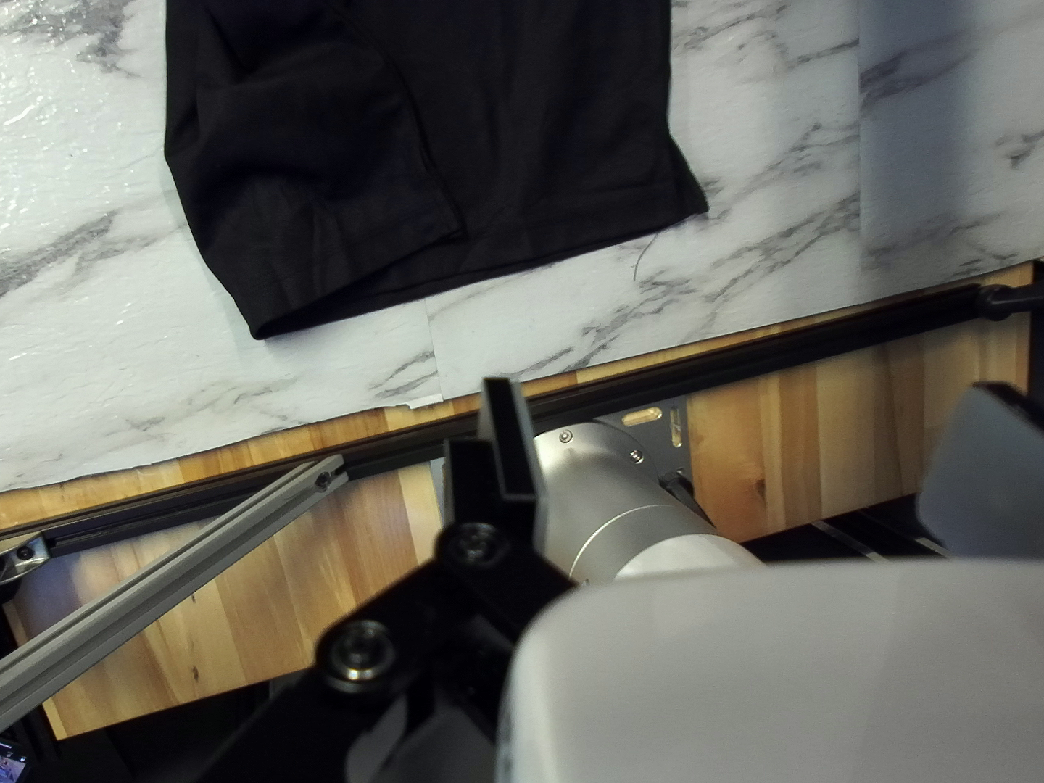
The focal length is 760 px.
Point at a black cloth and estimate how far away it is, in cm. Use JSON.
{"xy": [419, 145], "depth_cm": 44.9}
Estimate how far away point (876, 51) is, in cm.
49.2
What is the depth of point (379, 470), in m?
0.50
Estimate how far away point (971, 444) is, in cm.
13.8
